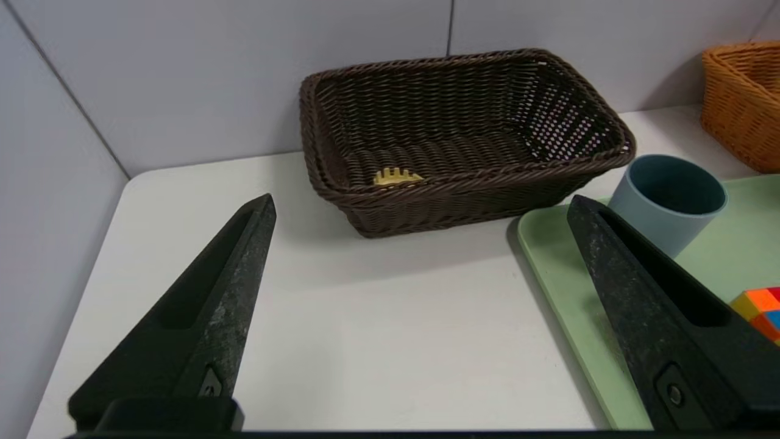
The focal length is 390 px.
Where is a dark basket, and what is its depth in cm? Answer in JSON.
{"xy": [494, 122], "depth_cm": 50.1}
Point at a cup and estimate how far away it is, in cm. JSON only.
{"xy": [670, 197], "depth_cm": 33.9}
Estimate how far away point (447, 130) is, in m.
0.49
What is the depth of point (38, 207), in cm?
34.4
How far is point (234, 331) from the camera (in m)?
0.09
